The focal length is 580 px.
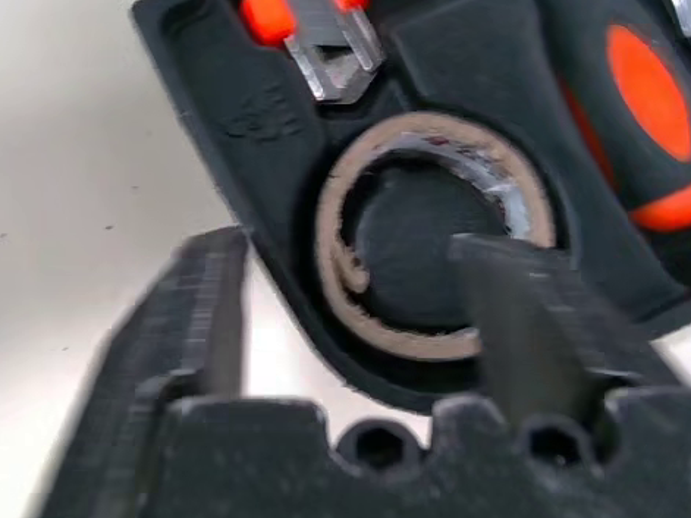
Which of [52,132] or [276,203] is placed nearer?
[276,203]

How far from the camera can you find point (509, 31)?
0.414ft

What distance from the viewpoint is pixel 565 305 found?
0.081m

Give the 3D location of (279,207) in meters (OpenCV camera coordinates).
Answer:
(-0.013, -0.010, 0.114)

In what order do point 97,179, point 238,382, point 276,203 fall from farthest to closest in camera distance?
1. point 97,179
2. point 276,203
3. point 238,382

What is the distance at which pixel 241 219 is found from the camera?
0.109 m

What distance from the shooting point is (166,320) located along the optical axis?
0.075m

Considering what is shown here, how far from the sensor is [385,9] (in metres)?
0.134

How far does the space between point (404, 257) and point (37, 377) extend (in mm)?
86

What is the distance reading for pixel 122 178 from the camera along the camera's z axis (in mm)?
134

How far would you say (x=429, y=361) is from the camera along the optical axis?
0.113 m

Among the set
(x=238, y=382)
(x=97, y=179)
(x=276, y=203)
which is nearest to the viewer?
(x=238, y=382)

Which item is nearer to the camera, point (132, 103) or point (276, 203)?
point (276, 203)

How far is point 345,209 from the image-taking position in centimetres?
11.7

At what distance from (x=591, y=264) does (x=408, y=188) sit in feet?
0.132

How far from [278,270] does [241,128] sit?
1.19 inches

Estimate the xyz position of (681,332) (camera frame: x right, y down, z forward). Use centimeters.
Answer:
(7.5, 1.6, 13.4)

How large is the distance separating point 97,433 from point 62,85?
0.346ft

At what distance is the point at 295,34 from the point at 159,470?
0.097 meters

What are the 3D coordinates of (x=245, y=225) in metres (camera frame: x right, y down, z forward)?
(-0.019, -0.007, 0.109)

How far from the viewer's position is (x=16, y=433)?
0.413ft

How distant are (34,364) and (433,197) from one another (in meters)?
0.096

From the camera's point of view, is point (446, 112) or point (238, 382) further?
point (446, 112)
